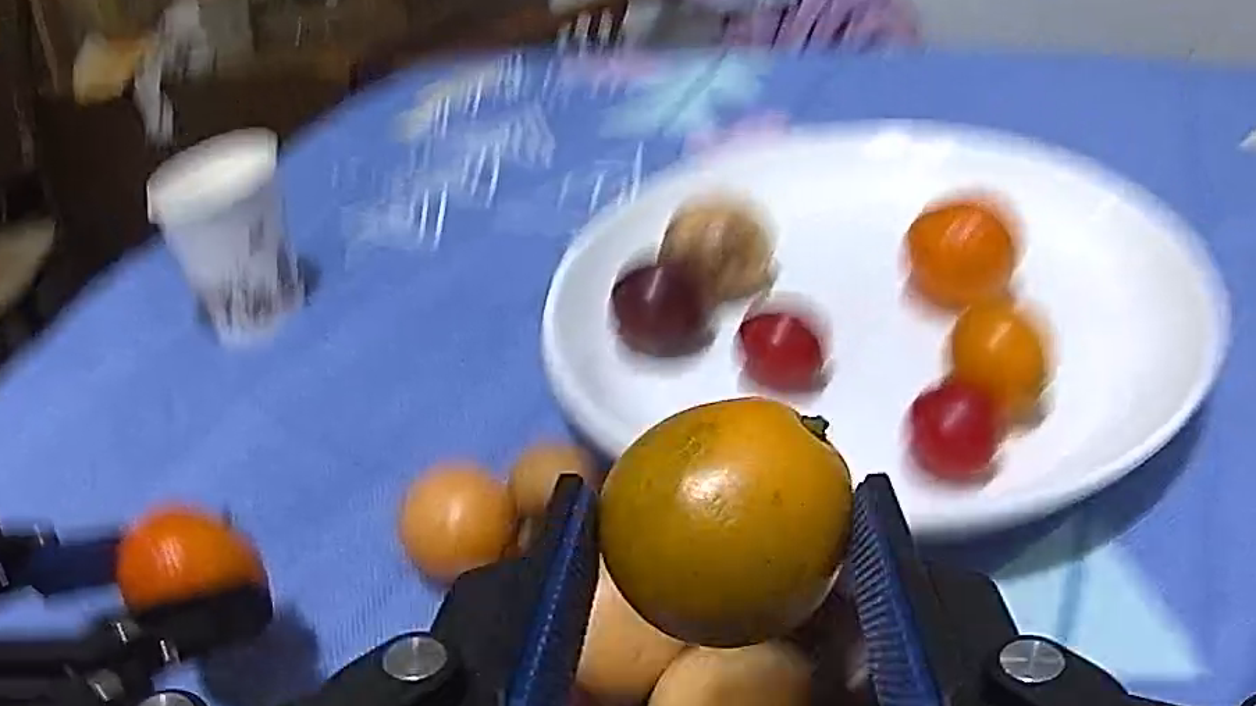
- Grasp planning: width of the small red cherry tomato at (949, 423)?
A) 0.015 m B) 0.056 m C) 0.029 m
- C
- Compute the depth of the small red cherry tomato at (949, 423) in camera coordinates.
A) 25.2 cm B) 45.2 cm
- A
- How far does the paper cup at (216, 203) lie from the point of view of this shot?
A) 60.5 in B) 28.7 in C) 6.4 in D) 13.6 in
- D
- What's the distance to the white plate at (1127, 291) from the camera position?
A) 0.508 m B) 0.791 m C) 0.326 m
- C
